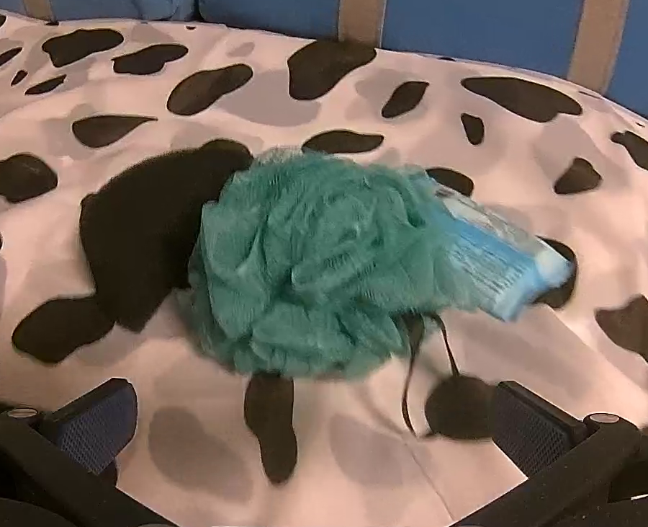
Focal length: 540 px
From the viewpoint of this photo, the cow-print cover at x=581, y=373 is 10in away.
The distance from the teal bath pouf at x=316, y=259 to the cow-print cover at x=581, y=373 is 6in.
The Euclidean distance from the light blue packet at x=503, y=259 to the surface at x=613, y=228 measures 4in.
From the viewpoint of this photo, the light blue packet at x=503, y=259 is 12in away.
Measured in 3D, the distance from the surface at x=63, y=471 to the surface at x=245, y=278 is 6in.
